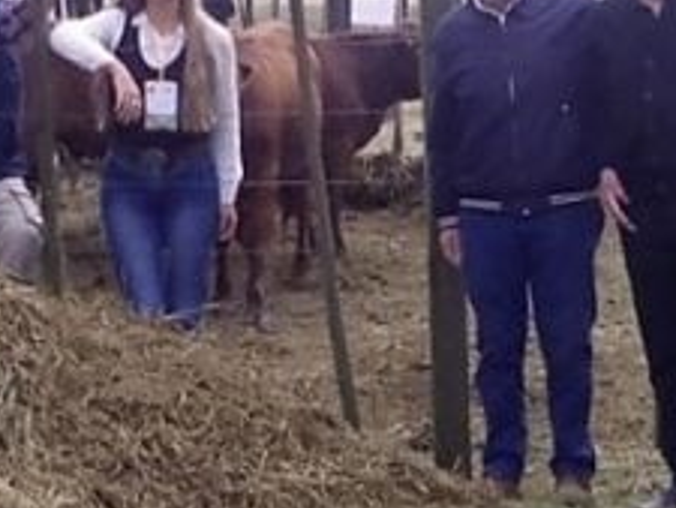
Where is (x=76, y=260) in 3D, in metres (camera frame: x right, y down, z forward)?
(-1.44, 0.03, 11.54)

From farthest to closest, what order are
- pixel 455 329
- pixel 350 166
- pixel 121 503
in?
pixel 350 166 → pixel 455 329 → pixel 121 503

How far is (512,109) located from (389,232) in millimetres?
6795

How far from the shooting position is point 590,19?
6220mm

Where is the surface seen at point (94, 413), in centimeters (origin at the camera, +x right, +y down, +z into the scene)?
(-70, 46, 608)

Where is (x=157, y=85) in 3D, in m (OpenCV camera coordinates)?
(-0.59, -0.55, 6.80)

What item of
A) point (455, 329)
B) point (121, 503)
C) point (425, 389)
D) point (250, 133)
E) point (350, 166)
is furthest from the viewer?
point (350, 166)

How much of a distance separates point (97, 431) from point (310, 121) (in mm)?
1515

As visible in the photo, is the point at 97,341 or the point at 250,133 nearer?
the point at 97,341

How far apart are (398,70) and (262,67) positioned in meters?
2.62

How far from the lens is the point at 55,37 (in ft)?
22.4

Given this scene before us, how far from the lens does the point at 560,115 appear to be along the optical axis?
623cm

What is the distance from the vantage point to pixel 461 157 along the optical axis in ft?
21.0

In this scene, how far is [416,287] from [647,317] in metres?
4.72

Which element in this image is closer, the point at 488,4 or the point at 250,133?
the point at 488,4

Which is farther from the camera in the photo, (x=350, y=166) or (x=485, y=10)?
(x=350, y=166)

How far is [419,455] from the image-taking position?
6955mm

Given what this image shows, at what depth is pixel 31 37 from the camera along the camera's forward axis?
7011mm

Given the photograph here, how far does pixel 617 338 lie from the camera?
31.1ft

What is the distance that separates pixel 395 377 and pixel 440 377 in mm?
1500

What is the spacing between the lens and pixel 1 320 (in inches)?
243

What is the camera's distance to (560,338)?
6408 mm

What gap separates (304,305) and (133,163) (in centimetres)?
389
